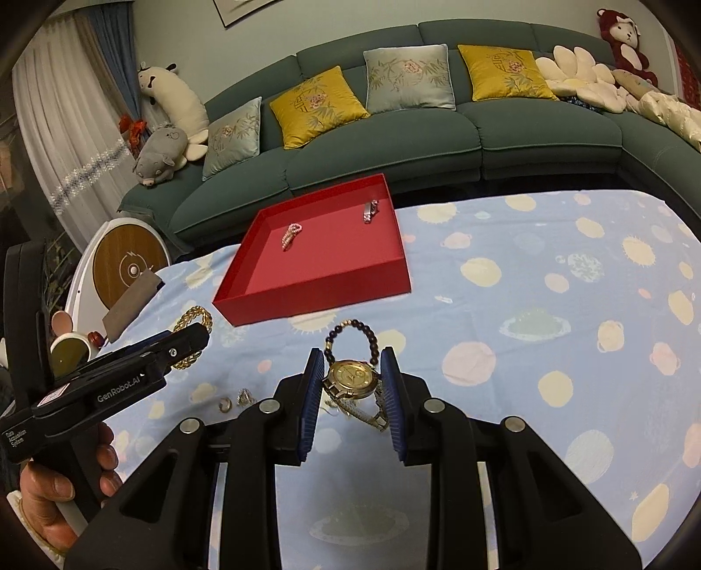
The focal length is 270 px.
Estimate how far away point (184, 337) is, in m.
0.15
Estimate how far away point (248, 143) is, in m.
1.17
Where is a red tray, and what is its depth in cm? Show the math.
Location: (341, 260)
Endpoints: (228, 267), (399, 232)
Apparent size = √((399 - 228)² + (267 - 232)²) = 175 px
True size ≈ 25.3 cm
Depth = focal length × true size / apparent size = 270 × 25.3 / 175 = 39.0 cm
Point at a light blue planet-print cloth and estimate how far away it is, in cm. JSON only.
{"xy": [551, 309], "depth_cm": 21.3}
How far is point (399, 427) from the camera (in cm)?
7.4
